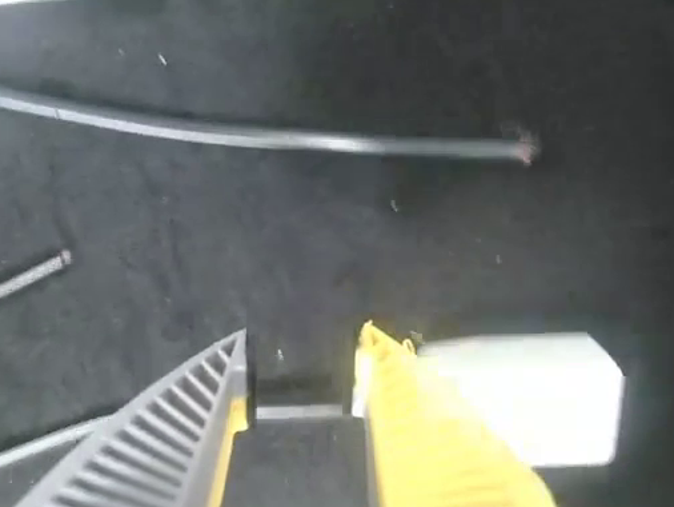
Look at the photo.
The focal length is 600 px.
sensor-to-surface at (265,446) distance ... 17.8 cm.
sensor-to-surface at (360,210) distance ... 15.7 cm.
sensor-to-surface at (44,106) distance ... 14.3 cm.
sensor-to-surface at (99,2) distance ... 13.9 cm.
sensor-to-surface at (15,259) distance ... 15.8 cm.
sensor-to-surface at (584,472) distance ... 18.5 cm.
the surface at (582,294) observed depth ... 16.6 cm.
